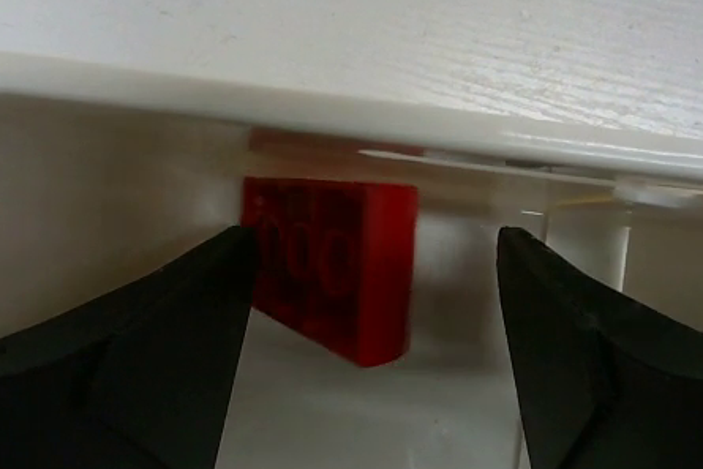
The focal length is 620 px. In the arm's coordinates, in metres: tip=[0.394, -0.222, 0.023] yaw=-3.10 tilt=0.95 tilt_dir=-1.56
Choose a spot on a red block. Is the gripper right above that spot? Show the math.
Red block: at (334, 259)
Going straight down, the gripper lands at: (383, 240)
Error right in the image ≈ -0.010 m
Error up in the image ≈ -0.003 m
Image right, in the arm's axes = (cos(yaw), sin(yaw)) = (cos(-3.10), sin(-3.10)) = (-0.999, -0.042)
Image up, in the arm's axes = (-sin(yaw), cos(yaw)) = (0.042, -0.999)
Move = error right × image right + error up × image up = -0.010 × (-0.999, -0.042) + (-0.003) × (0.042, -0.999) = (0.010, 0.003) m
Goal = tip + move = (0.394, -0.222) + (0.010, 0.003) = (0.404, -0.219) m
Distance to move = √(0.010² + 0.003²) = 0.010 m
Lined up (within 0.02 m)? 0.010 < 0.02, so yes
